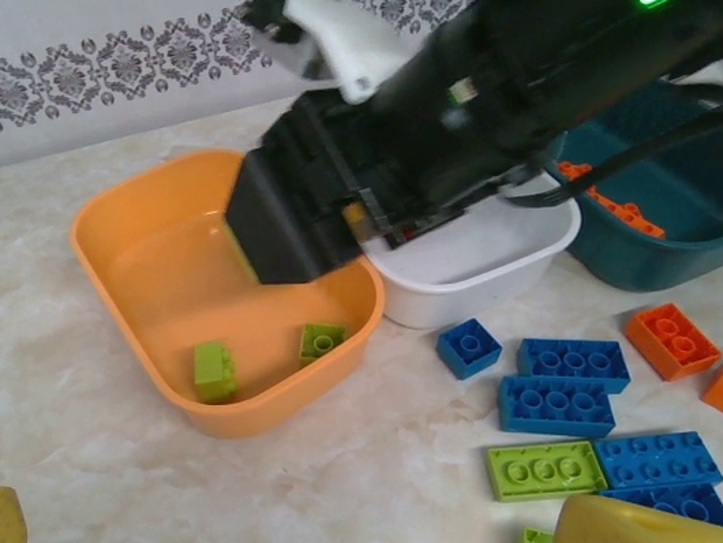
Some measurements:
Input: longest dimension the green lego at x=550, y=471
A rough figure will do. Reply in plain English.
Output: It measures roughly 3 in.
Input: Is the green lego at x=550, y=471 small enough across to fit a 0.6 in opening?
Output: no
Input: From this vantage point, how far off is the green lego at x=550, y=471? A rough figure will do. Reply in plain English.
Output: It's roughly 13 in from the lens.
